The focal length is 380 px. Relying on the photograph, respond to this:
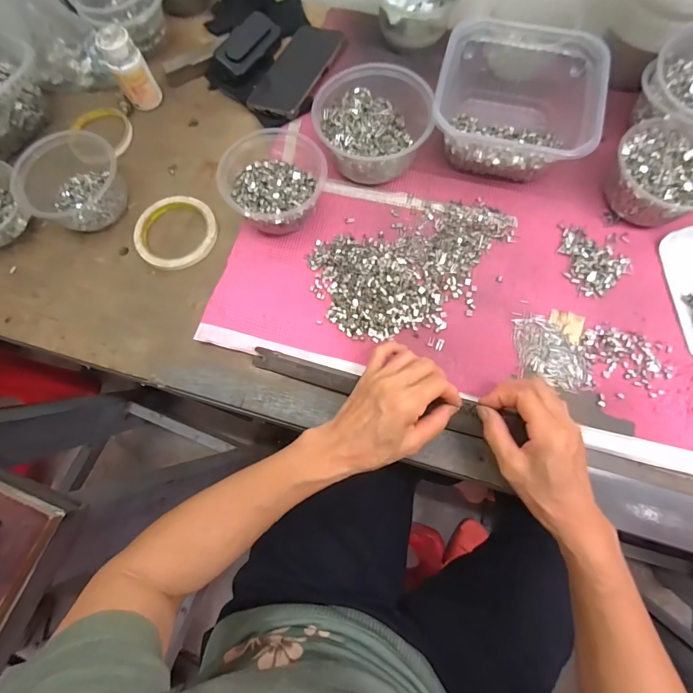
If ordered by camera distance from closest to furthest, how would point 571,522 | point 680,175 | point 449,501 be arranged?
1. point 571,522
2. point 680,175
3. point 449,501

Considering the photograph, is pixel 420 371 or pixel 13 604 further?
pixel 13 604

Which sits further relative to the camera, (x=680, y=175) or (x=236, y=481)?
(x=680, y=175)

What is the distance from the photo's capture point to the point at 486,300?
0.421m

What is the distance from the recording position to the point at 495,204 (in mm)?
455

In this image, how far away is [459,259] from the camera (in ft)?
1.421

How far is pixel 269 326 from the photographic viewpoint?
42.3 centimetres

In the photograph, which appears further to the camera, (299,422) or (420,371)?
(299,422)

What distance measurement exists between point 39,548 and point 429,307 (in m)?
0.499

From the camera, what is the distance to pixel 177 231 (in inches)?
18.79

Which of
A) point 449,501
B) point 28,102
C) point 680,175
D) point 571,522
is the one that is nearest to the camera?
point 571,522

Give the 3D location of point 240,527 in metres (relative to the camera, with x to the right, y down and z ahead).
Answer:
(-0.089, 0.152, 0.322)

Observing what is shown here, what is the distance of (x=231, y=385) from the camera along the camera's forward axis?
41.9cm

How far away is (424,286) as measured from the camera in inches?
16.69

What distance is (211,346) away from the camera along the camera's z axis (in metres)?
0.426

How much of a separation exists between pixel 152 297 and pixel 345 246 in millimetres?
233

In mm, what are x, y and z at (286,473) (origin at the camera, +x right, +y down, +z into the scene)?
(-52, 109, 329)

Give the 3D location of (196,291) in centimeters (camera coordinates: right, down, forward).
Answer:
(-17.7, -6.4, 44.9)

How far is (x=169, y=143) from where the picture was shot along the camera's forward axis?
51.3cm

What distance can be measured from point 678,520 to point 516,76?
0.545 m

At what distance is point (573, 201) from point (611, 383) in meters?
0.224

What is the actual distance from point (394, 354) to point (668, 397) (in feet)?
0.927

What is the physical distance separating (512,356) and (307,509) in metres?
0.325
